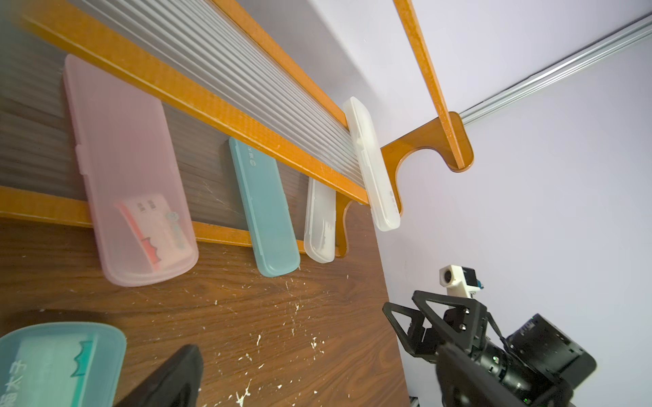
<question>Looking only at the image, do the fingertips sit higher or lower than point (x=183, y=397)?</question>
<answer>higher</answer>
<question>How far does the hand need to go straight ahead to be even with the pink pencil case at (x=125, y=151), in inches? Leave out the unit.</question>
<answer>6.5</answer>
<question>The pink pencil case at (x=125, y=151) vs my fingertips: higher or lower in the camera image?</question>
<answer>higher</answer>
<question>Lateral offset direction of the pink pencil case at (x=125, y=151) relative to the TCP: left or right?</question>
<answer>left</answer>
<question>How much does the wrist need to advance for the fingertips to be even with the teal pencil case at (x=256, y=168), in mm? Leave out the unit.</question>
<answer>291</answer>
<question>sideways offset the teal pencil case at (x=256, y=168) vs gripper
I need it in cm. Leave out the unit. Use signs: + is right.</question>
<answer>-10.8</answer>
